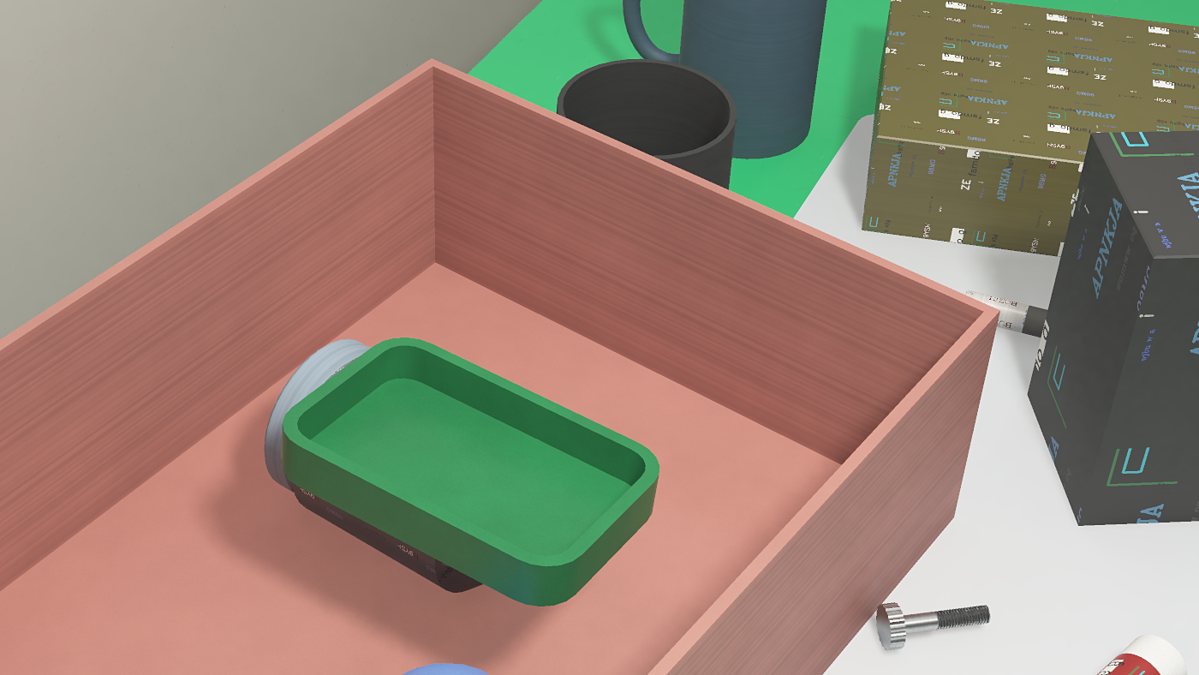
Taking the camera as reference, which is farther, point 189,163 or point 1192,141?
point 189,163

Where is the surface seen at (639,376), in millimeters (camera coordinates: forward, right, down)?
(954, 19, 19)

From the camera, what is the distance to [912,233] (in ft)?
3.448

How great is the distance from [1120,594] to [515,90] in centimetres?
46.8

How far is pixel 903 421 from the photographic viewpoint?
2.523 feet

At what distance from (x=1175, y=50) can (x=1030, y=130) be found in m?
0.126

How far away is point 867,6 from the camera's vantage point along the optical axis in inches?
48.61

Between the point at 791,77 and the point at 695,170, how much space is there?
5.82 inches

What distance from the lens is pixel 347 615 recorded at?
2.725 feet

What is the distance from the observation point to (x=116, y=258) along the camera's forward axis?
4.218 ft

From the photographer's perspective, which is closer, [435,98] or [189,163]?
[435,98]

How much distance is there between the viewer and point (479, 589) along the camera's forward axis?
84.5 cm

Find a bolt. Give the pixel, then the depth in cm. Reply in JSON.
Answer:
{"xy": [922, 622], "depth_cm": 82.9}

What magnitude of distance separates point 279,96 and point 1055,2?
1.765ft

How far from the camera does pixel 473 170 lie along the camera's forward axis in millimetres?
960

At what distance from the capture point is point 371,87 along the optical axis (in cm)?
153.7

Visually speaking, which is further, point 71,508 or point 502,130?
point 502,130

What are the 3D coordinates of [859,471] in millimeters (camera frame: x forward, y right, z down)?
(747, 97, 50)
